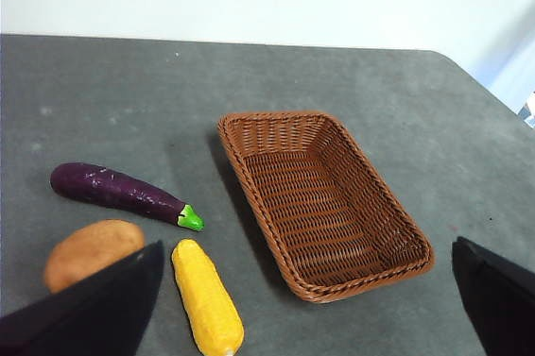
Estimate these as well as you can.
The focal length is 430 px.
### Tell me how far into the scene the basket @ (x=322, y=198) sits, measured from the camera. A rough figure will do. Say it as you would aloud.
sixty centimetres

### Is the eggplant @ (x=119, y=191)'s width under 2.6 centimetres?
no

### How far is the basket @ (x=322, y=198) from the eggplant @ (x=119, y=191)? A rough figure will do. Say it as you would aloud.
twenty-six centimetres

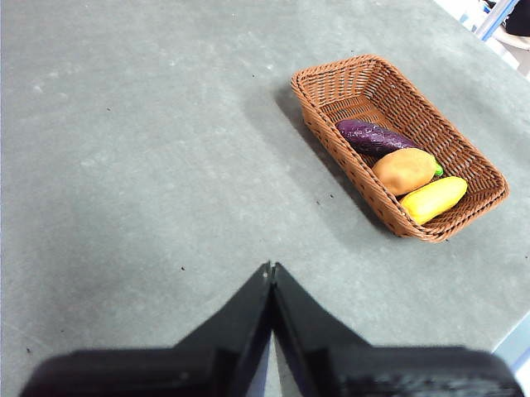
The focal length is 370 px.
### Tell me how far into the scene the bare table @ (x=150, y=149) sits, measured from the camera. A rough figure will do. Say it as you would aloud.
forty-seven centimetres

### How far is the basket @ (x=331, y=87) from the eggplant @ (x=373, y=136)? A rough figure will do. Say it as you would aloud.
twelve centimetres

